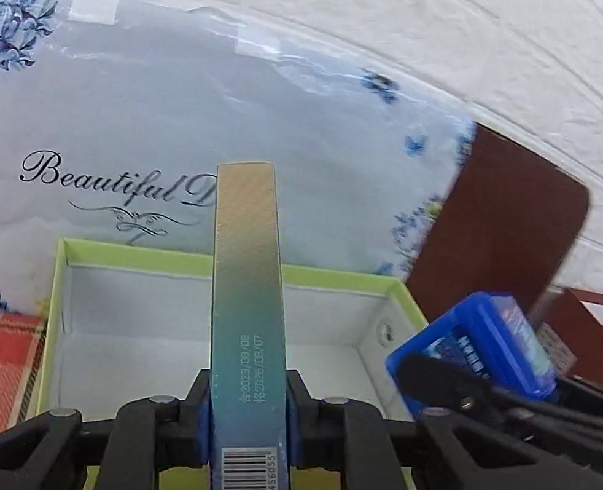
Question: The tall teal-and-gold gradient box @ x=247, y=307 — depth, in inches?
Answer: 4.9 inches.

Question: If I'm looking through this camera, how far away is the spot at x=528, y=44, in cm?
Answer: 34.2 centimeters.

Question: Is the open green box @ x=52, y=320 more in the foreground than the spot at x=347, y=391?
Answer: Yep.

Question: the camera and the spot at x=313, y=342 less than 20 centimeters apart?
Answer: Nope.

